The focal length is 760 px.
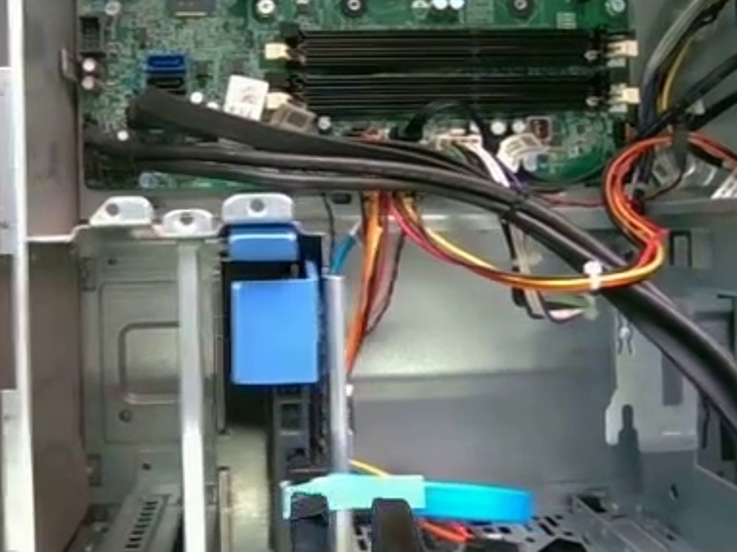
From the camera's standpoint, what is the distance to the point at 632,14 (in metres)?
0.350

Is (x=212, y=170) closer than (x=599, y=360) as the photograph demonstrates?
Yes

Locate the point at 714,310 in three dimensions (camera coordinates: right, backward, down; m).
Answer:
(0.159, -0.365, 0.015)

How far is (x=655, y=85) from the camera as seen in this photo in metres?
0.340

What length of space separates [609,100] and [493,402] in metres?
0.146

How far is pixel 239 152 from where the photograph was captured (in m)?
0.258

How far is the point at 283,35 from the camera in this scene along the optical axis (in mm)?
308

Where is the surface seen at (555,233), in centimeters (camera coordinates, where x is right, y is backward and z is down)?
(6.6, -27.7, -1.5)

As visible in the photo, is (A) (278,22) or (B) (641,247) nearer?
(B) (641,247)

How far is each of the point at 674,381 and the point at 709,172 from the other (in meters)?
0.097

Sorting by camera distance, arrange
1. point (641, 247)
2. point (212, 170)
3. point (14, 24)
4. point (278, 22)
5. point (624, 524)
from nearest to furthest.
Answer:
1. point (14, 24)
2. point (212, 170)
3. point (641, 247)
4. point (278, 22)
5. point (624, 524)

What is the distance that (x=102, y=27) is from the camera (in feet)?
1.008

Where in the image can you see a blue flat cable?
[410,497]

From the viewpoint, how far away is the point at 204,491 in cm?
19.5

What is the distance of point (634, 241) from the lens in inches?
11.74

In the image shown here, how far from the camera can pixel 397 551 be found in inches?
4.99

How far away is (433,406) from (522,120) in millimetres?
136

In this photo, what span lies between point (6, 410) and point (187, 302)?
4.9 centimetres
